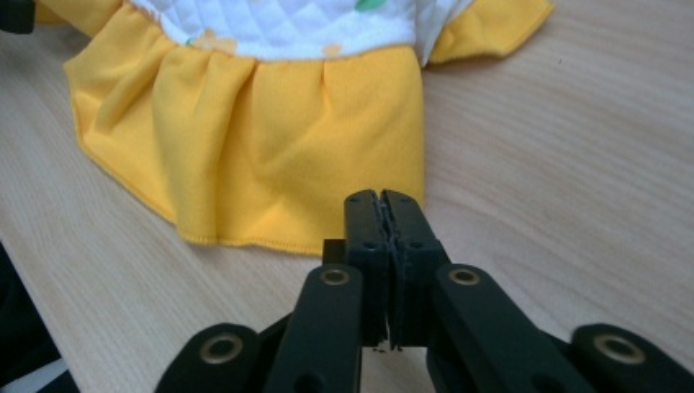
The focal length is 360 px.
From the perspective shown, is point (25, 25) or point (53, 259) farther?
point (25, 25)

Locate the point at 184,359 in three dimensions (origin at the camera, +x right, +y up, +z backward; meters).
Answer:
(-0.024, -0.025, -0.053)

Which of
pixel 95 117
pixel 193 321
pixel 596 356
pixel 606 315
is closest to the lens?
pixel 596 356

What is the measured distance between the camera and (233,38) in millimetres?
154

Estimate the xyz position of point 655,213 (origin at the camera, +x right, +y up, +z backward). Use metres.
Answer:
(0.106, -0.006, -0.121)

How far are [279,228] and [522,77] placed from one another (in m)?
0.12

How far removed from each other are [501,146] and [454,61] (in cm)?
5.2

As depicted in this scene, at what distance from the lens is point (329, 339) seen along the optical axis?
54mm

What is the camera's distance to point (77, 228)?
162 millimetres

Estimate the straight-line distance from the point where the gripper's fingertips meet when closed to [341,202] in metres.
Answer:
0.01

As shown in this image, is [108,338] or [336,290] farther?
[108,338]

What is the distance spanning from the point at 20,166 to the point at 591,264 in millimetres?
267

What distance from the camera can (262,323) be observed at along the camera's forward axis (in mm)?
128

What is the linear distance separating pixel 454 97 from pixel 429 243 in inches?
4.07

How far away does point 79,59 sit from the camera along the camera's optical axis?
0.19m

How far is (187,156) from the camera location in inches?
5.22

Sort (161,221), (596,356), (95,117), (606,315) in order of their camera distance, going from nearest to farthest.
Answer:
(596,356) → (606,315) → (161,221) → (95,117)

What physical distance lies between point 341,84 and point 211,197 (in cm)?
6.5

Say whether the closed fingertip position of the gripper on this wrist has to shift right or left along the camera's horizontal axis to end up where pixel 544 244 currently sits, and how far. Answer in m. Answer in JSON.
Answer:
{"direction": "right", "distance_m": 0.060}

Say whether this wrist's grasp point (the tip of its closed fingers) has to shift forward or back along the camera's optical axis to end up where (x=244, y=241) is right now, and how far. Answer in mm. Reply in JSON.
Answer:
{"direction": "forward", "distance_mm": 24}

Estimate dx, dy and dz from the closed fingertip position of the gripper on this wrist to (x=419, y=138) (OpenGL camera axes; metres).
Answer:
(0.015, 0.026, -0.006)

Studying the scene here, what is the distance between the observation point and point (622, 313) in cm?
11.0

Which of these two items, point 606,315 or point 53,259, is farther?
point 53,259

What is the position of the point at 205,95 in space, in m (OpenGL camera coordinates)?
(-0.057, 0.041, -0.145)

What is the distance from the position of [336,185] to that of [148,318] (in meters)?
0.09

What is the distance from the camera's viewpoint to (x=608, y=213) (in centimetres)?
12.4

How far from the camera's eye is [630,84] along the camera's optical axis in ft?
0.48
